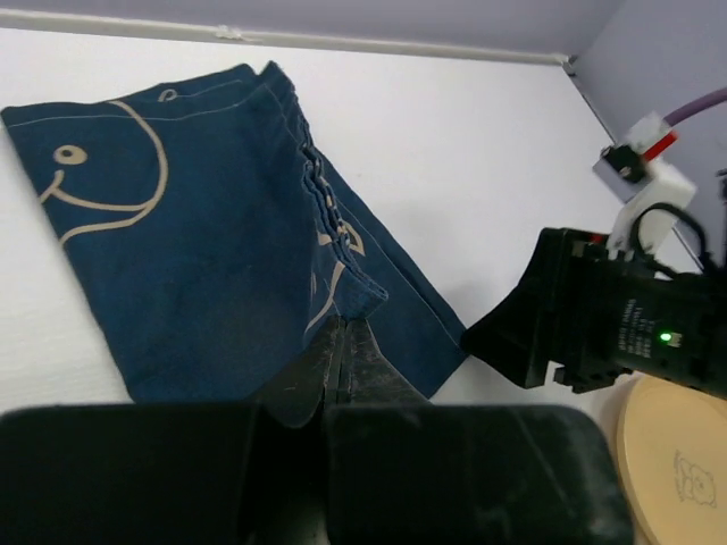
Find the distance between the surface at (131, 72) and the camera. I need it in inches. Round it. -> 16 in.
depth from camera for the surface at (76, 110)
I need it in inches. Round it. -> 14 in.
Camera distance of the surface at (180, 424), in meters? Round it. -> 0.03 m.
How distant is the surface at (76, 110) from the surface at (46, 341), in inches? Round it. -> 8 in.
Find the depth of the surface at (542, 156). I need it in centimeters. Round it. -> 54 cm.
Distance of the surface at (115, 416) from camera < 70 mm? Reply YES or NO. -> YES.
